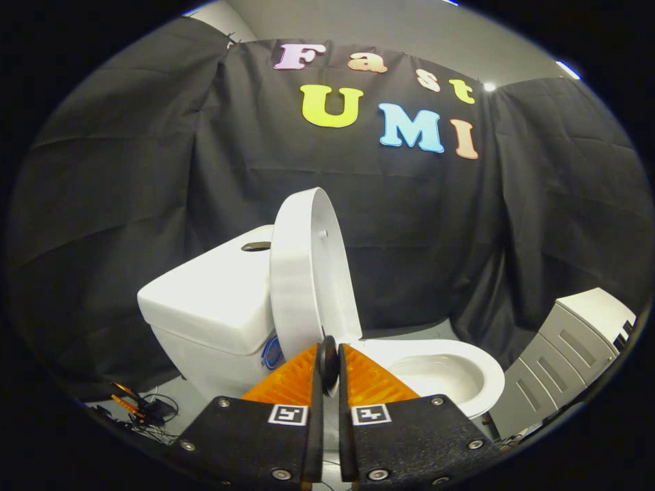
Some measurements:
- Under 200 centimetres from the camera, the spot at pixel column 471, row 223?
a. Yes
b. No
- a
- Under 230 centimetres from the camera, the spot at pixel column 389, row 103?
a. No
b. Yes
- b
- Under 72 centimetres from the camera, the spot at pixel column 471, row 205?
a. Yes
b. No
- b
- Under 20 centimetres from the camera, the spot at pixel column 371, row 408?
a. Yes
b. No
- a
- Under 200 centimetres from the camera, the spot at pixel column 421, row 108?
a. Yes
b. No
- a
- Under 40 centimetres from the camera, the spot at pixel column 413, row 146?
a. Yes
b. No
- b
